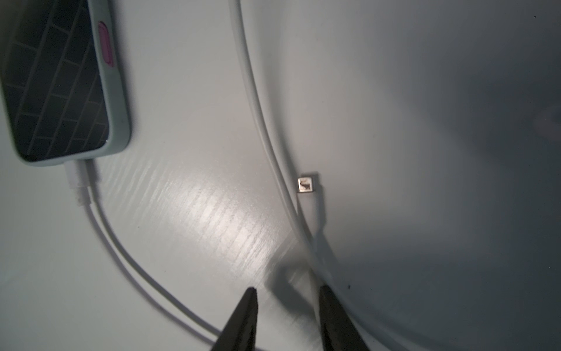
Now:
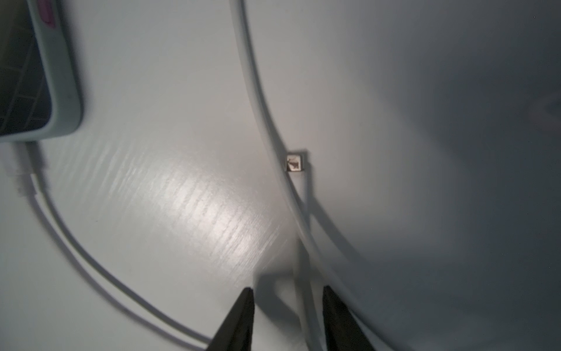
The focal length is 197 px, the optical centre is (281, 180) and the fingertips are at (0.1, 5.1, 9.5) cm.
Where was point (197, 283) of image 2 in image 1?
[224, 284]
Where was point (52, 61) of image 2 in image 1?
[110, 93]
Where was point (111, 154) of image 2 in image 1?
[152, 168]
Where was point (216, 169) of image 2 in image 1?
[242, 180]
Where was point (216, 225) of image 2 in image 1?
[242, 230]
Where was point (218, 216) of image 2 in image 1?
[243, 222]
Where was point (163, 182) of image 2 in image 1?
[196, 192]
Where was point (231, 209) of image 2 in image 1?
[255, 216]
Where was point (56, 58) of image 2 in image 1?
[113, 90]
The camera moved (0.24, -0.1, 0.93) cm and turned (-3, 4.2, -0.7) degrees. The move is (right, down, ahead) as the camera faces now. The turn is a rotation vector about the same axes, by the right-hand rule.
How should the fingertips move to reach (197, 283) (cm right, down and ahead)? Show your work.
In image 1: (224, 284)
Lens distortion: small
Without the rotation = (224, 284) rotated by (3, -4.2, 0.7) degrees = (208, 273)
Shift in x = 208 - 197 = 11 px
Pixels from centre = 208 - 281 = -73 px
Depth = (focal length × move right - pixels from centre × move ahead) / shift = (197 × 0.24 - (-73) × 0.93) / 11 = (47.28 - (-67.89)) / 11 = 115.17 / 11 = 10.5 cm
Right of the camera ≈ -4.5 cm
Down from the camera ≈ 5.1 cm
Offset = (right, down, depth) - fingertips = (-4.5, 5.1, 10.5) - (0.1, 5.1, 9.5) = (-4.6, 0.0, 1.0) cm
Would the fingertips close on that exact spot? maybe
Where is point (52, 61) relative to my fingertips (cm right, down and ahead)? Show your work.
In image 1: (110, 93)
Lens distortion: small
Without the rotation = (110, 93) rotated by (3, -4.2, 0.7) degrees = (79, 71)
Shift in x = 79 - 52 = 27 px
Pixels from centre = 79 - 281 = -202 px
Depth = (focal length × move right - pixels from centre × move ahead) / shift = (197 × 0.24 - (-202) × 0.93) / 27 = (47.28 - (-187.86)) / 27 = 235.14 / 27 = 8.7 cm
Right of the camera ≈ -10.1 cm
Down from the camera ≈ -4.9 cm
Offset = (right, down, depth) - fingertips = (-10.1, -4.9, 8.7) - (0.1, 5.1, 9.5) = (-10.2, -10.0, -0.8) cm
Would the fingertips close on that exact spot? no
